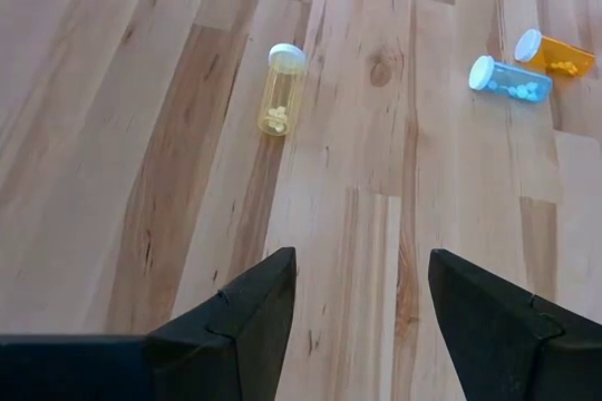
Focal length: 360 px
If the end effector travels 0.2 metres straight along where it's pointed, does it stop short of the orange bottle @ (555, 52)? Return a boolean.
true
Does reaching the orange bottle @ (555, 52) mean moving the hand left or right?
right
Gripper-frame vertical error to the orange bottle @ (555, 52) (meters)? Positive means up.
+0.073
